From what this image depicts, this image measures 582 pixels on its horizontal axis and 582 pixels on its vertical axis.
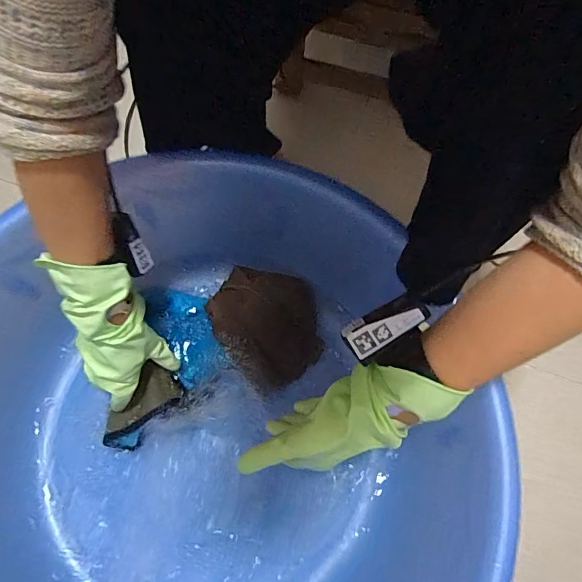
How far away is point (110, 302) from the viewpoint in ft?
1.348

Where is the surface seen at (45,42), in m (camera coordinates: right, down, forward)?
(-0.148, -0.150, 0.251)

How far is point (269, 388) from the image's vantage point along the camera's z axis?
0.574 m

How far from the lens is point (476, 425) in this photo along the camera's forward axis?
1.421 ft

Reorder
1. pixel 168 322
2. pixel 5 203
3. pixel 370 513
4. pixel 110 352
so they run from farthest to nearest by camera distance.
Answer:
pixel 5 203
pixel 168 322
pixel 370 513
pixel 110 352

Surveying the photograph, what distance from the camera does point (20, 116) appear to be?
285mm

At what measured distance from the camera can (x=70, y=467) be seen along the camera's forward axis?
545 millimetres

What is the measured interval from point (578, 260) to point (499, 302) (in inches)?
2.23

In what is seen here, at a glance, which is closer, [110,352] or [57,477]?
[110,352]

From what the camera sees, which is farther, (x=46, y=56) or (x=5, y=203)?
(x=5, y=203)

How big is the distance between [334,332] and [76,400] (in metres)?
0.370

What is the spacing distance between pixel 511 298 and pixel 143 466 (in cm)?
49.0

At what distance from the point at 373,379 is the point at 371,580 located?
271 millimetres

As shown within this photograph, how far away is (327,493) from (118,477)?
0.900 feet

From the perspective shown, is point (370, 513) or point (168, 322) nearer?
point (370, 513)

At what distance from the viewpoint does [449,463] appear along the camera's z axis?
45.5 cm

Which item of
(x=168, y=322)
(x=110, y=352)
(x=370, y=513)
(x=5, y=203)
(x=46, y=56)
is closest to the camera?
(x=46, y=56)

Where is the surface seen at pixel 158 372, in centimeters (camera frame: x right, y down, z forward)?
(-17.5, 10.8, 55.2)

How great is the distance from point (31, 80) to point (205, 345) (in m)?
0.376

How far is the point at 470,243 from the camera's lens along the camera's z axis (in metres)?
0.459

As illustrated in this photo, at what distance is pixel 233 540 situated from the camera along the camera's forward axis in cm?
52.2

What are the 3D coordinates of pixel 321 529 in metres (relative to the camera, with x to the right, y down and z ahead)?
(0.038, 0.299, 0.523)

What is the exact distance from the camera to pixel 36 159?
0.985 ft
